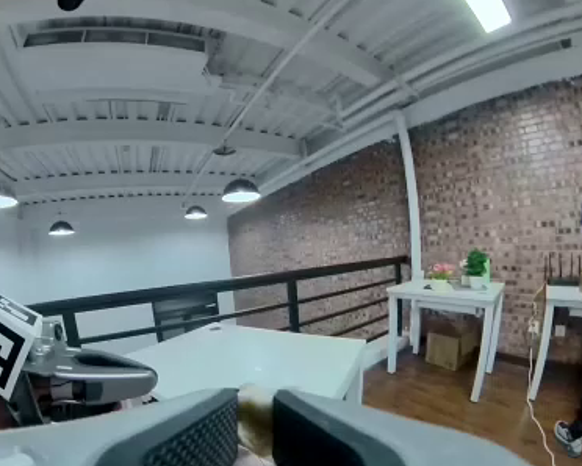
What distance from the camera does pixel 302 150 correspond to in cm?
418.6

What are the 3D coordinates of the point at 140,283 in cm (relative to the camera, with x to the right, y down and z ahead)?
(-366.2, 116.3, 493.2)

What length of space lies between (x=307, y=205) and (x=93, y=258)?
4973 millimetres

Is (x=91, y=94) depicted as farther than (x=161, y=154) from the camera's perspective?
No

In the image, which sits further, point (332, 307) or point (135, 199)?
point (135, 199)

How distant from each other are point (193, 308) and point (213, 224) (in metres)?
2.511

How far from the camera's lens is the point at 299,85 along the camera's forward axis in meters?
2.648

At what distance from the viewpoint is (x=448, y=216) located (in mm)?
2297

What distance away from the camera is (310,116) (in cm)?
308.8

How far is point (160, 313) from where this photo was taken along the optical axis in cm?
554.7

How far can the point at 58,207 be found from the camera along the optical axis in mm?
4031

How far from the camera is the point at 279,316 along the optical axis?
4.559m

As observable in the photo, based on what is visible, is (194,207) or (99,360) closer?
(99,360)

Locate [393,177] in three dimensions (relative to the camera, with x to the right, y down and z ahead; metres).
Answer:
(1.254, -0.694, 2.854)

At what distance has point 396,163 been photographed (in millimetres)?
2820

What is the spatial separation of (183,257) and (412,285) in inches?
212.55

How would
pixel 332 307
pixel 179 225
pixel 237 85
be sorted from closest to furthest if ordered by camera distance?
1. pixel 237 85
2. pixel 332 307
3. pixel 179 225

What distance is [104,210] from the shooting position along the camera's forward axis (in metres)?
4.714

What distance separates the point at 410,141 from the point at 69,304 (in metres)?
3.417

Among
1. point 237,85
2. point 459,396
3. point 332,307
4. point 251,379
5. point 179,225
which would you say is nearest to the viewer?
point 251,379

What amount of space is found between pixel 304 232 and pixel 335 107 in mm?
2140

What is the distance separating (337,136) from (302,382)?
3660 mm

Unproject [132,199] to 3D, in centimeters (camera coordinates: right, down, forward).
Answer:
(-393.6, -96.6, 517.7)
